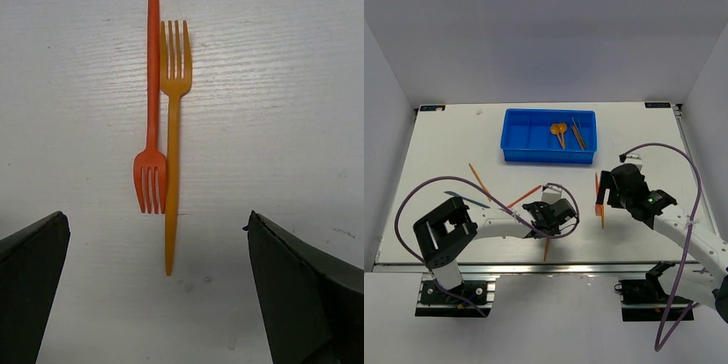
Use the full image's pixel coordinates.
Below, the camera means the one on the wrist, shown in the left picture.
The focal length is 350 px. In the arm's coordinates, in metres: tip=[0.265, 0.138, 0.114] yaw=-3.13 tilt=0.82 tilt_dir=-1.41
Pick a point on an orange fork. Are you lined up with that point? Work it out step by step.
Orange fork: pixel (173, 143)
Going straight down, the gripper lands at: (186, 195)
Error right in the image ≈ -0.009 m
Error up in the image ≈ 0.037 m
Image right, in the arm's axes = (cos(yaw), sin(yaw)) = (cos(-3.13), sin(-3.13)) = (-1.000, -0.012)
Image up, in the arm's axes = (-sin(yaw), cos(yaw)) = (0.012, -1.000)
Move = error right × image right + error up × image up = -0.009 × (-1.000, -0.012) + 0.037 × (0.012, -1.000) = (0.009, -0.037) m
Goal = tip + move = (0.265, 0.138) + (0.009, -0.037) = (0.274, 0.101) m
Length of the move = √(0.009² + (-0.037)²) = 0.038 m
Lined up (within 0.02 m)? 0.038 ≥ 0.02, so no
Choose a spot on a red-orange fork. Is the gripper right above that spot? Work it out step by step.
Red-orange fork: pixel (152, 125)
Going straight down, the gripper lands at: (186, 195)
Error right in the image ≈ -0.023 m
Error up in the image ≈ 0.049 m
Image right, in the arm's axes = (cos(yaw), sin(yaw)) = (cos(-3.13), sin(-3.13)) = (-1.000, -0.012)
Image up, in the arm's axes = (-sin(yaw), cos(yaw)) = (0.012, -1.000)
Move = error right × image right + error up × image up = -0.023 × (-1.000, -0.012) + 0.049 × (0.012, -1.000) = (0.024, -0.049) m
Goal = tip + move = (0.265, 0.138) + (0.024, -0.049) = (0.289, 0.089) m
Length of the move = √(0.024² + (-0.049)²) = 0.055 m
Lined up (within 0.02 m)? 0.055 ≥ 0.02, so no
